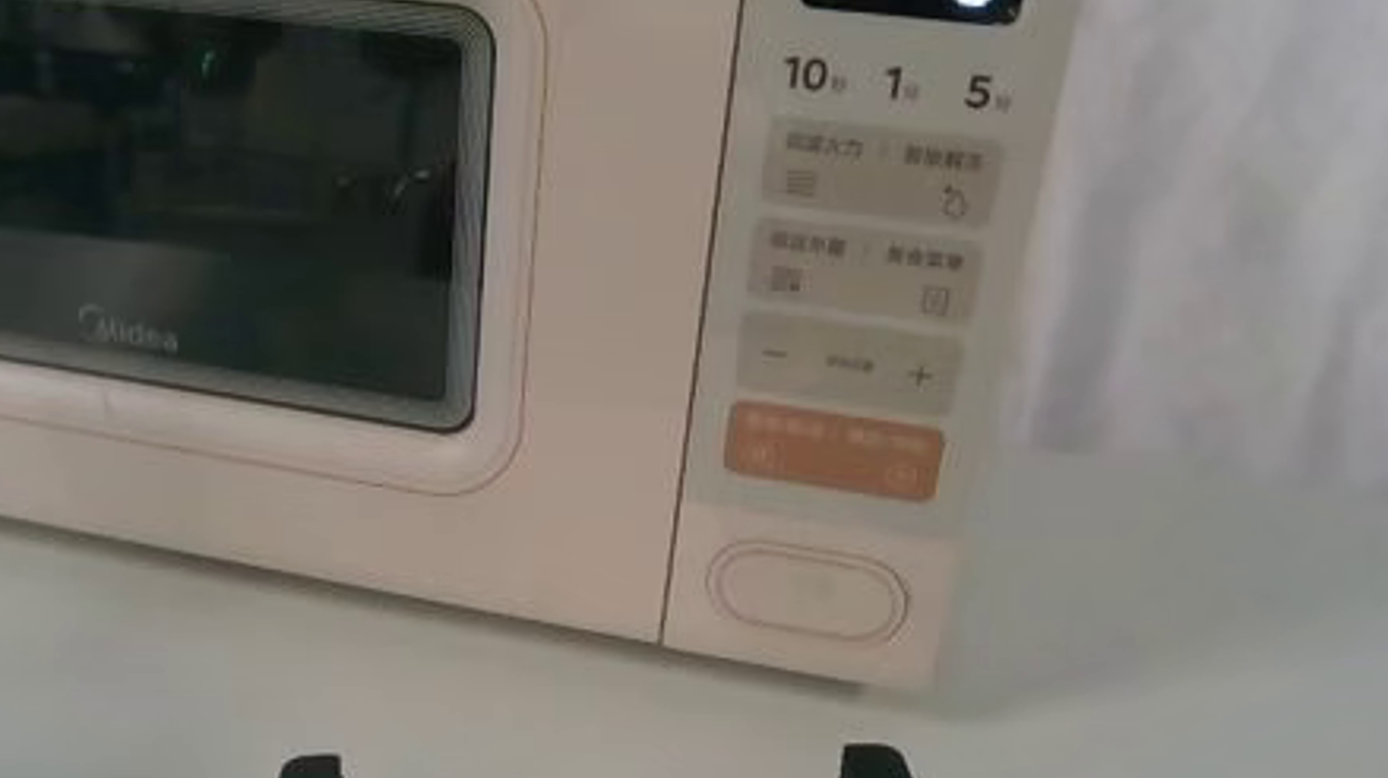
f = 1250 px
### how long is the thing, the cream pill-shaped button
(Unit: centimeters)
5.9 cm.

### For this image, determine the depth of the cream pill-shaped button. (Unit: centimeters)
36.8 cm.

